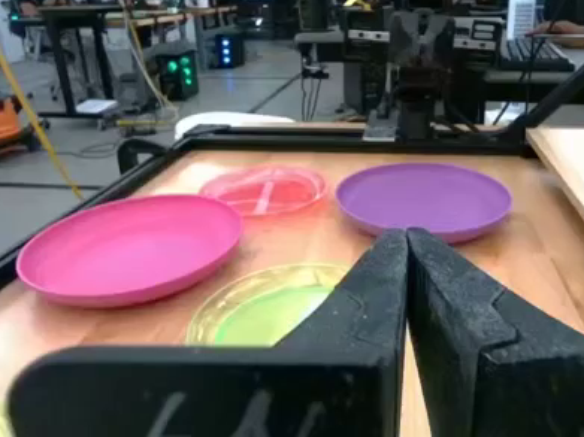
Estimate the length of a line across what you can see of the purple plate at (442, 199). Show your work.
Physical size ~ 19.5 cm
Opposite edges: (336, 192), (510, 209)
Size in pixels = sqrt((510 - 336)**2 + (209 - 192)**2) = 175 px
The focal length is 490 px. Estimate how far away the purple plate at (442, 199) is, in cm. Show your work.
Distance from the camera = focal length * physical size / size in pixels = 490 * 19.5 / 175 = 54.6 cm
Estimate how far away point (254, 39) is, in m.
5.348
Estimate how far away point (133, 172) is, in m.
0.647
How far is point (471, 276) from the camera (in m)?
0.080
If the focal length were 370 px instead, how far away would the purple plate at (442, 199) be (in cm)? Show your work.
Distance from the camera = focal length * physical size / size in pixels = 370 * 19.5 / 175 = 41.2 cm
